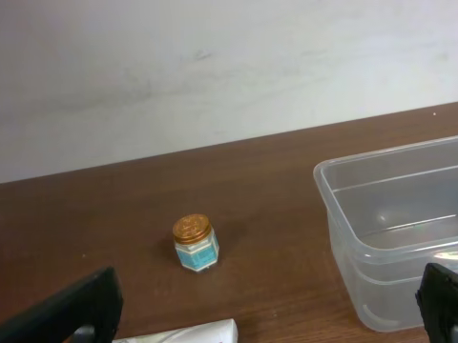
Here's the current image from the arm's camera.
Does the container @ (423, 198) lie on the left-hand or right-hand side of the gripper?
A) left
B) right
Answer: B
Along the gripper's forward direction, how far do the fingertips have left to the jar @ (197, 246)?
A) 17.9 cm
B) 11.9 cm
Answer: A
I'm aiming for the jar @ (197, 246): left or right from here?
A) left
B) right
Answer: A
